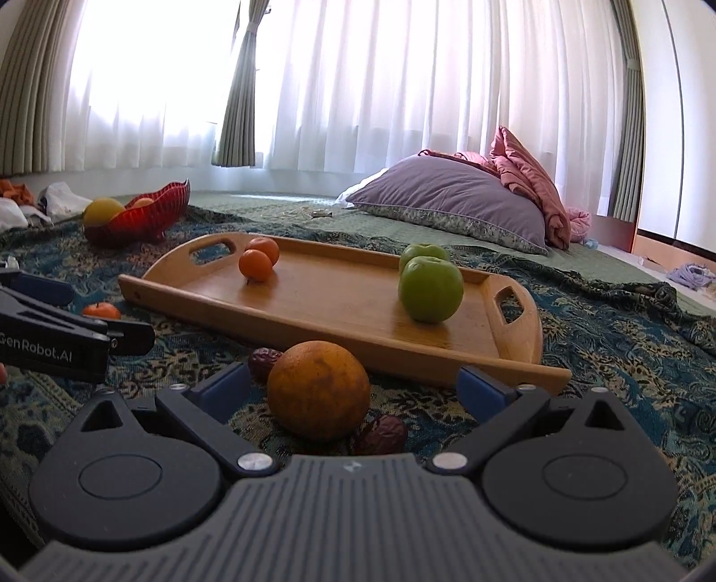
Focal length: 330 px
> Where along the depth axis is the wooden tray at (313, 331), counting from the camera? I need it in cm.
About 21.2 cm
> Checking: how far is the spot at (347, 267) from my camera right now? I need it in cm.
About 42.2 cm
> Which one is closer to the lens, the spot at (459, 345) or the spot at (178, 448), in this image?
The spot at (178, 448)
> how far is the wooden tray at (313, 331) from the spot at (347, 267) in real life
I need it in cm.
About 21.6 cm
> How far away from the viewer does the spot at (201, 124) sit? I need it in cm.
About 151.4 cm
